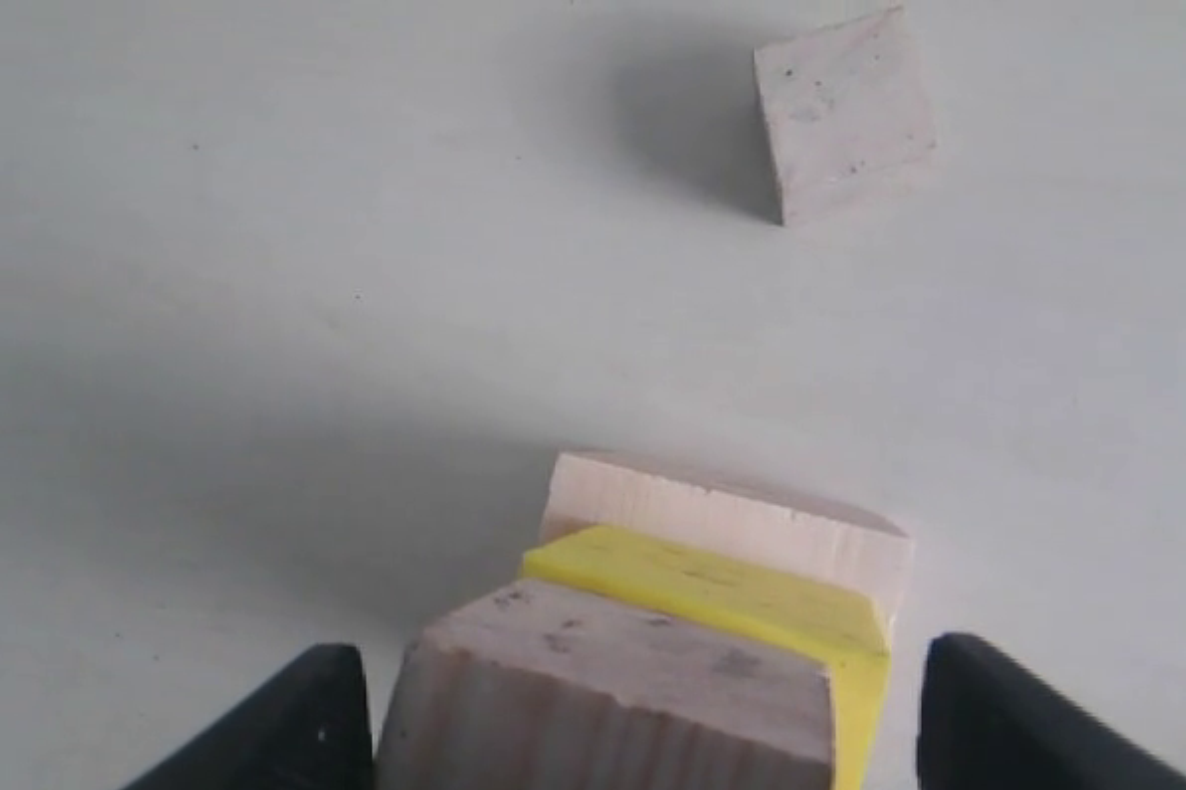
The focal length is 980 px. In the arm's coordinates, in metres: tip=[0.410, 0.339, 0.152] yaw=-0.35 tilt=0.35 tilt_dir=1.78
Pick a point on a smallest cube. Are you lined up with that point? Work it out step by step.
Smallest cube: at (846, 110)
Spot straight below the gripper: (646, 713)
Gap right in the picture ≈ 0.026 m
Gap up in the picture ≈ 0.110 m
Picture right, in the arm's axes = (cos(yaw), sin(yaw)) = (cos(-0.35), sin(-0.35)) = (0.939, -0.343)
Picture up, in the arm's axes = (-sin(yaw), cos(yaw)) = (0.343, 0.939)
Move = gap right · picture right + gap up · picture up = 0.026 · (0.939, -0.343) + 0.110 · (0.343, 0.939) = (0.062, 0.094) m
Target = tip + move = (0.410, 0.339) + (0.062, 0.094) = (0.472, 0.433) m
Length of the move = √(0.062² + 0.094²) = 0.113 m
Lined up (within 0.02 m)? 0.113 ≥ 0.02, so no
